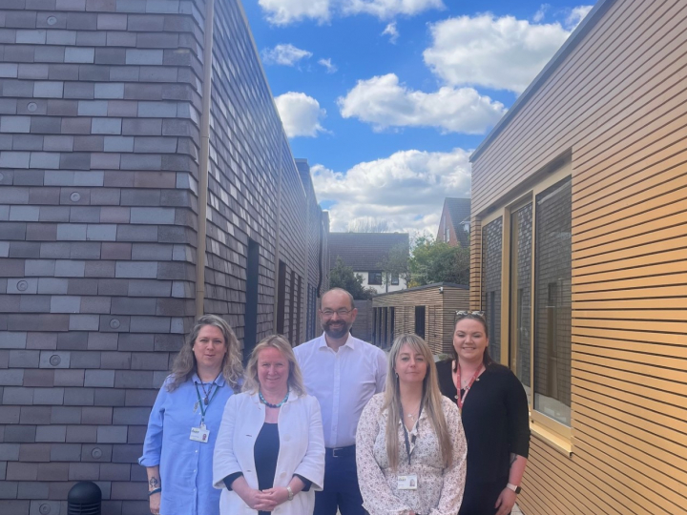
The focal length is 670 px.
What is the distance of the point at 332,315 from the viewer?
145 inches

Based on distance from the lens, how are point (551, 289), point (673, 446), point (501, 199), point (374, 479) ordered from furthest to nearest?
1. point (501, 199)
2. point (551, 289)
3. point (673, 446)
4. point (374, 479)

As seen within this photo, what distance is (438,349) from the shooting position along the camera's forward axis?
19.3m

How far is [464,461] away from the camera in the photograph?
3060 mm

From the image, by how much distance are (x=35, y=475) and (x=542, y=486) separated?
420cm

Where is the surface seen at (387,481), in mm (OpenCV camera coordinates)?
(202, 1018, 3031)

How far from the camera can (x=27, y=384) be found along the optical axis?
14.7 ft

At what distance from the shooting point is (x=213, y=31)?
16.9 feet

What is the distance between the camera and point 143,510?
4.39 meters

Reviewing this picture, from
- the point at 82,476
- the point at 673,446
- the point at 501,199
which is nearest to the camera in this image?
the point at 673,446

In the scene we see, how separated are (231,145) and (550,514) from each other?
429cm

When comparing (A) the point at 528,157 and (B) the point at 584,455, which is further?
(A) the point at 528,157

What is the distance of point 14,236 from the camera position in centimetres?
456

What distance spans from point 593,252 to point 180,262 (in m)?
3.01

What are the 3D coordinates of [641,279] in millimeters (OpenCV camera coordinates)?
(1867, 140, 4131)

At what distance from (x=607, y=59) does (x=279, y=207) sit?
6204mm

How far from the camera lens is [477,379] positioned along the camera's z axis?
3663 mm

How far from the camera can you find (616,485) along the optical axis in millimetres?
4282

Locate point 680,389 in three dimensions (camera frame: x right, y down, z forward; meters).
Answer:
(1.82, 0.71, 3.56)

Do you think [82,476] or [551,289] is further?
[551,289]

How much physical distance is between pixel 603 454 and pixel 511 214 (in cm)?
385

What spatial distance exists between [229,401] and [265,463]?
343 millimetres

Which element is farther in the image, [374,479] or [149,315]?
[149,315]
